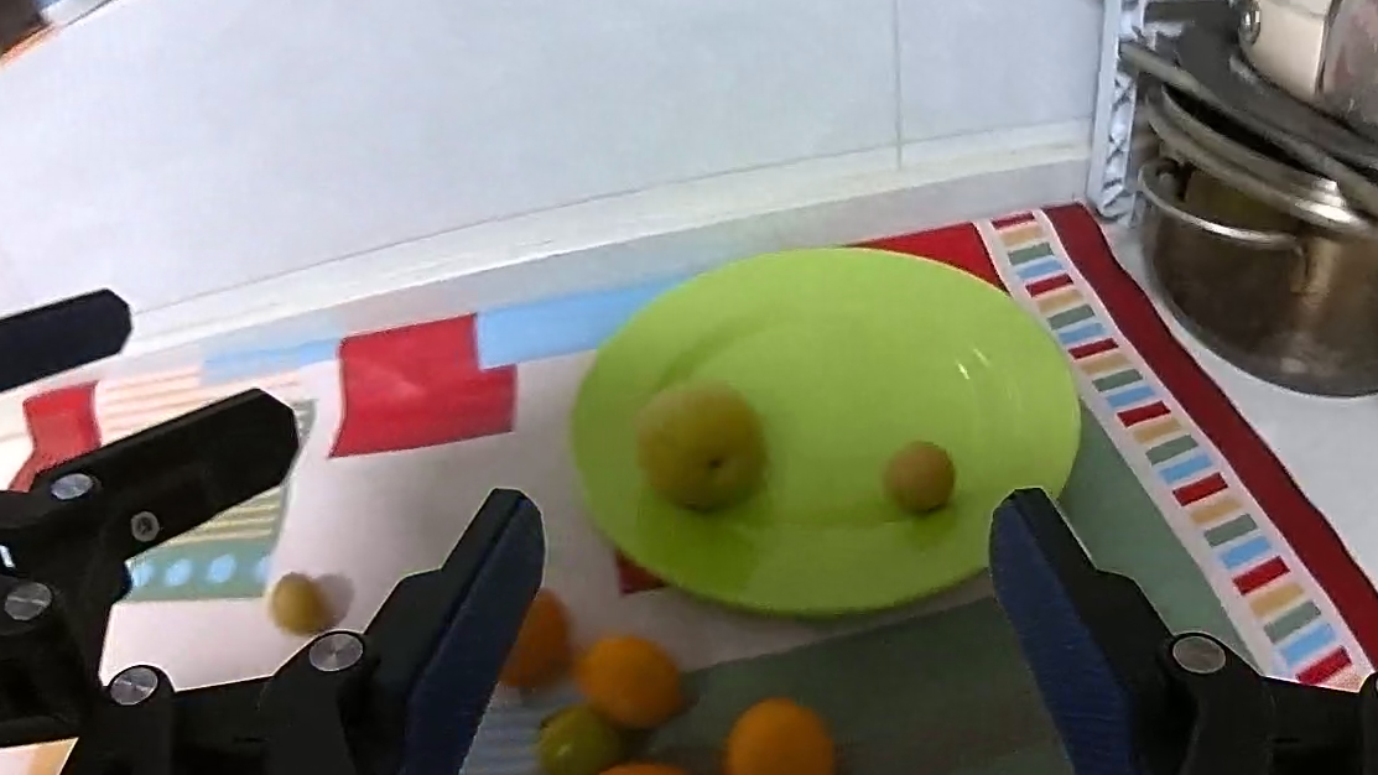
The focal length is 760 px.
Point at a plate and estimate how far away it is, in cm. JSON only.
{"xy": [854, 352], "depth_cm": 36.7}
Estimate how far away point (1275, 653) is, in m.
0.208
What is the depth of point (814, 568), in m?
0.263
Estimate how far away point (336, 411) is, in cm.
36.8
